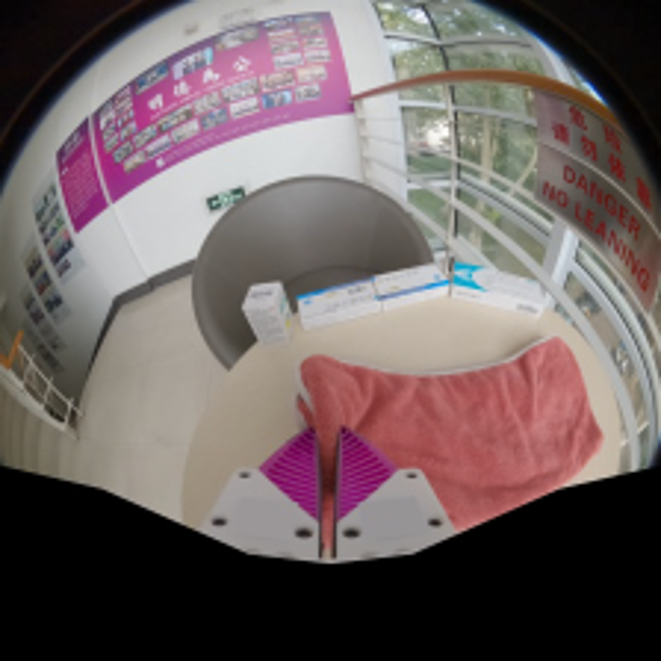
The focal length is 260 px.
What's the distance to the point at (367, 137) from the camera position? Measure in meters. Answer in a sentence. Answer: It's about 1.41m away.
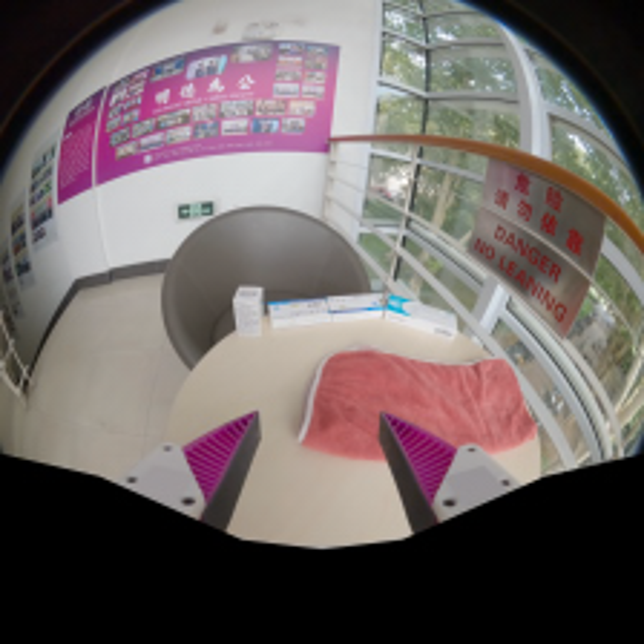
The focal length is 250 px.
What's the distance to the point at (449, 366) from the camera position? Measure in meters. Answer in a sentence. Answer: It's about 0.38m away.
